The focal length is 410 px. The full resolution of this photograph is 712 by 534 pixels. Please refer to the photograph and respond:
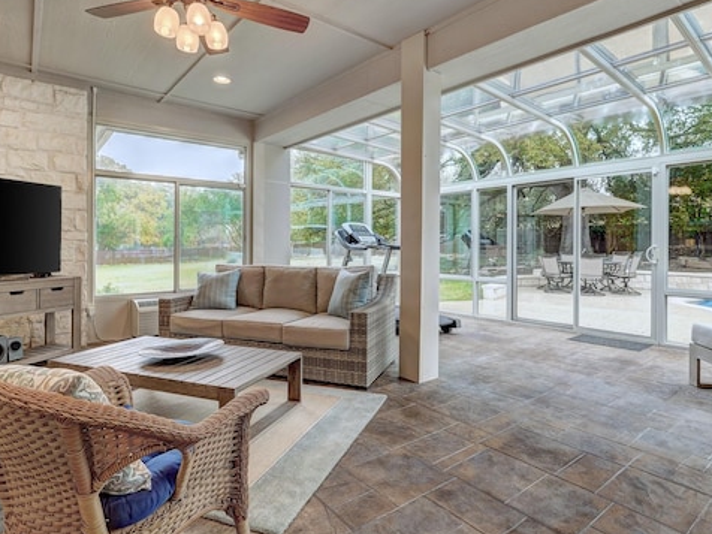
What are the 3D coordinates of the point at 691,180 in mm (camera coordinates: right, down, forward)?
(3735, -973, 4541)

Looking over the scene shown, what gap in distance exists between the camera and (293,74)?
4.22 metres

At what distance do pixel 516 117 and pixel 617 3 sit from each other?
9.95ft

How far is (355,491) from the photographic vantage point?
199 cm

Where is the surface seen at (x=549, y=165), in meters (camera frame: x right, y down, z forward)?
(2.71, -1.43, 5.69)

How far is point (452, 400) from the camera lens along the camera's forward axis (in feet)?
10.1

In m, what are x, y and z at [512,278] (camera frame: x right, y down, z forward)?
(2.30, 0.16, 6.07)

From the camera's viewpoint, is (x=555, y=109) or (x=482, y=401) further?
(x=555, y=109)

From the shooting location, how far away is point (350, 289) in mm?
3677

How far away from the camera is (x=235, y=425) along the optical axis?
57.4 inches

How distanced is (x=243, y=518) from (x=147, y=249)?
14.3 ft

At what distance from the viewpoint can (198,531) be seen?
1.72 meters

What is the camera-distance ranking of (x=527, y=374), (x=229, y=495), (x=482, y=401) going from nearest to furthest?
1. (x=229, y=495)
2. (x=482, y=401)
3. (x=527, y=374)

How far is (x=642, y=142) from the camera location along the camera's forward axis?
486 centimetres

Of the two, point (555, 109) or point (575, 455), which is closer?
point (575, 455)

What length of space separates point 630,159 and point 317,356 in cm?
447

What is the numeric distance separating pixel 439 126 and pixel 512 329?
320 cm

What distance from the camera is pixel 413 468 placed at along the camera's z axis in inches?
85.6

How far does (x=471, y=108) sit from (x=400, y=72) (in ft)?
5.71

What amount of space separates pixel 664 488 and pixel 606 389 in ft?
4.64

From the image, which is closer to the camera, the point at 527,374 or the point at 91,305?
the point at 527,374

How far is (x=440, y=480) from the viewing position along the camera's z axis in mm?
2069

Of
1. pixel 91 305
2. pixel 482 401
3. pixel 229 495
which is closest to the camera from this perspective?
pixel 229 495
